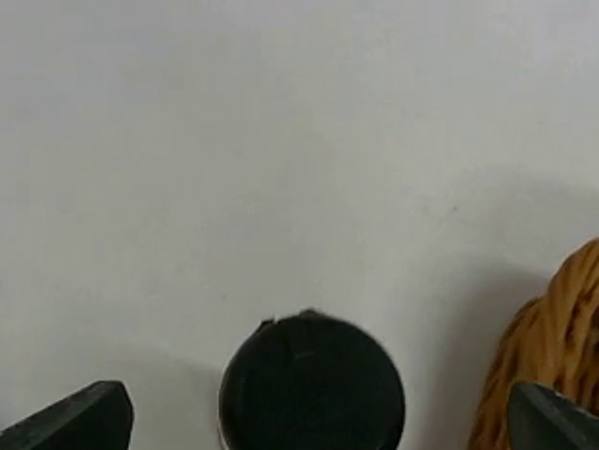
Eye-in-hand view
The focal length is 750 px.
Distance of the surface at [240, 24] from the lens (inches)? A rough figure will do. 12 inches
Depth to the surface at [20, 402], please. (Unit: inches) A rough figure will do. 10 inches
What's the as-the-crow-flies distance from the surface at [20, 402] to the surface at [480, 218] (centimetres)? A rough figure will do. 18 centimetres
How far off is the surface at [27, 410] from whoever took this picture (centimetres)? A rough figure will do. 25 centimetres
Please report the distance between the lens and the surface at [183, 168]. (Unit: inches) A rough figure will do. 11 inches
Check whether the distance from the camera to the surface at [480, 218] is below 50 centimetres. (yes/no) Yes
